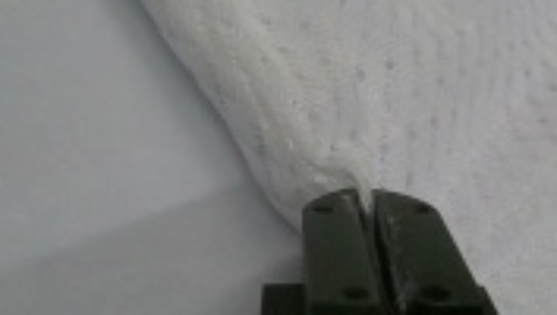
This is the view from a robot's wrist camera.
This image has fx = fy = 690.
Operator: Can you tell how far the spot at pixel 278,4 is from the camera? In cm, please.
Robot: roughly 14.6 cm
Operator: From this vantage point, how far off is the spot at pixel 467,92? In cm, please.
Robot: roughly 16.2 cm
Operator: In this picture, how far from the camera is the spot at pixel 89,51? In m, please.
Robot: roughly 0.133 m
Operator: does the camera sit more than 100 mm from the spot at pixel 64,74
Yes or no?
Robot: yes
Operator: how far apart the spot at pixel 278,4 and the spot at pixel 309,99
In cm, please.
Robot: roughly 2.4 cm
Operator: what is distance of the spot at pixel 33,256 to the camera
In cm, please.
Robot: roughly 11.2 cm
